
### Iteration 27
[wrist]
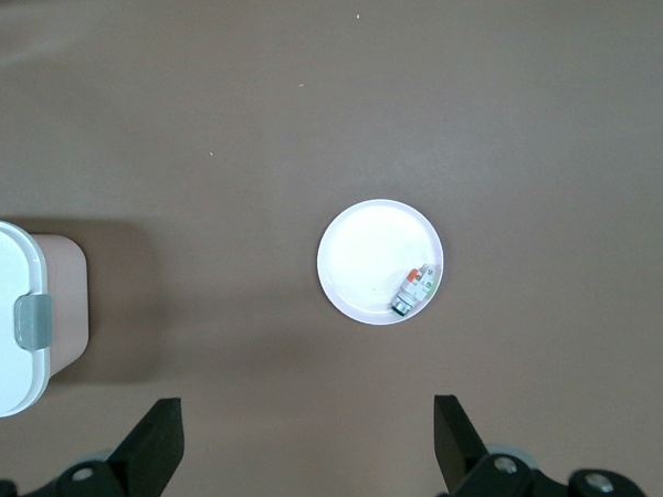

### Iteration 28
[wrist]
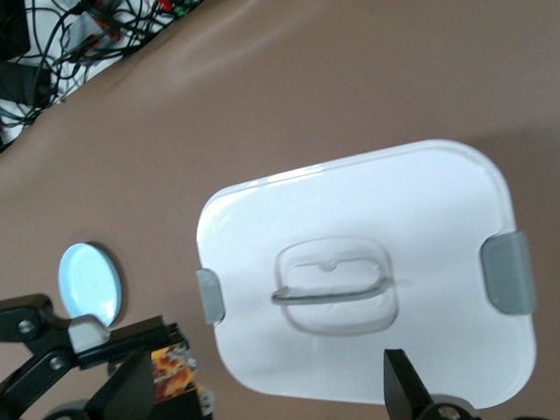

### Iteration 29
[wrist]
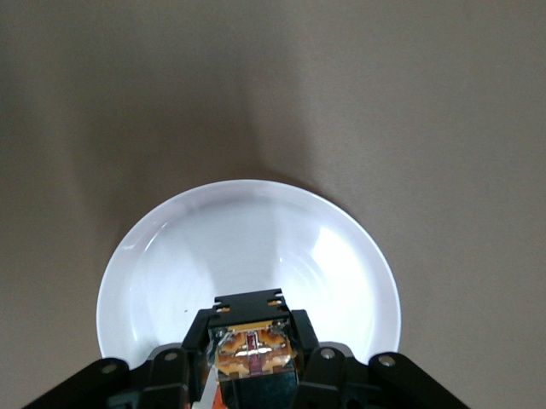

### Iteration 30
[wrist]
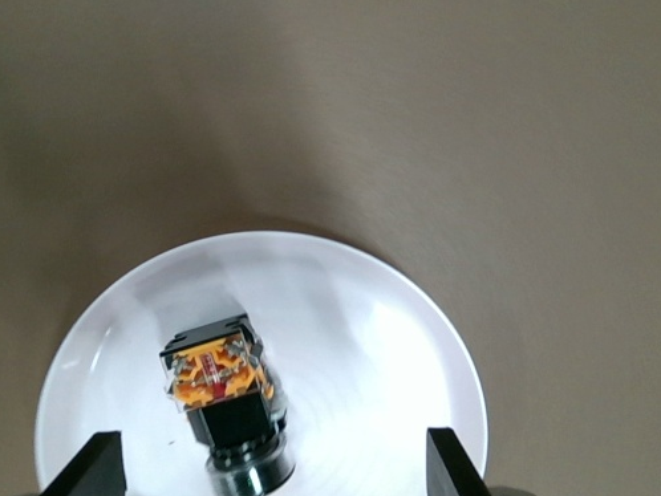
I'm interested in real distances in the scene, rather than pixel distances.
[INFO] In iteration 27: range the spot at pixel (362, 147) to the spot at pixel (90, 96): 0.413 m
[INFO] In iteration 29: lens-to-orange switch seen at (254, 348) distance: 0.131 m
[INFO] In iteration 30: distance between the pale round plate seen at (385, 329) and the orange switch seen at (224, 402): 0.072 m
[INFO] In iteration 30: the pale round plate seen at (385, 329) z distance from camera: 0.218 m
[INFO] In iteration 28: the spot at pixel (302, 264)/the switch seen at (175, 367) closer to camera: The switch seen at (175, 367)
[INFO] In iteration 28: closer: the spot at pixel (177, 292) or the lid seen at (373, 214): The lid seen at (373, 214)
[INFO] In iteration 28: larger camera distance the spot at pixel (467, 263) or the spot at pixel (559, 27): The spot at pixel (559, 27)
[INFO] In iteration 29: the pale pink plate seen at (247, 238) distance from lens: 0.206 m
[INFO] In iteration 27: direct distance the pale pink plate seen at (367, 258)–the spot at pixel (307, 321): 0.132 m
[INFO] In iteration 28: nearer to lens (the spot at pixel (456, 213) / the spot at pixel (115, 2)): The spot at pixel (456, 213)
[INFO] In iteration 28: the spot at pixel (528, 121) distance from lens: 0.417 m
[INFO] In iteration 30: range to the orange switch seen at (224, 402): 0.193 m
